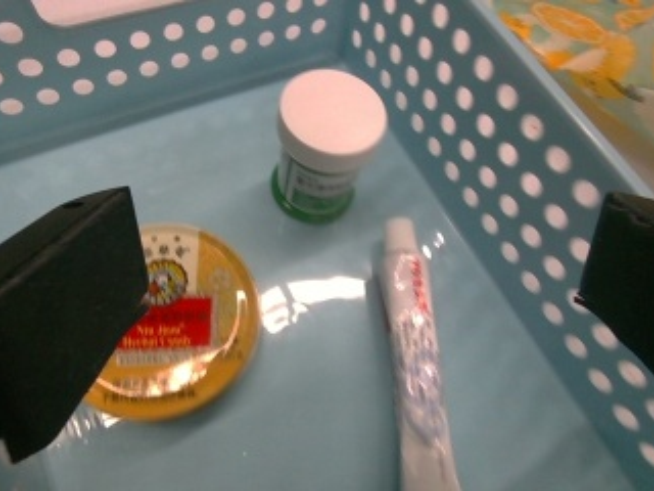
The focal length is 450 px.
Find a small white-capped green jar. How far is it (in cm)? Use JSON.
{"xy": [332, 107], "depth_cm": 16.4}
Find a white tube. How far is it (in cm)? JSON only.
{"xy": [428, 471], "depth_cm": 14.9}
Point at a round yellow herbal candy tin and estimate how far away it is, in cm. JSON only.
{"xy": [180, 356], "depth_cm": 15.0}
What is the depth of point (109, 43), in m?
0.186
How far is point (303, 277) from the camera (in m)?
0.193
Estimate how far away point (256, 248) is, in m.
0.195
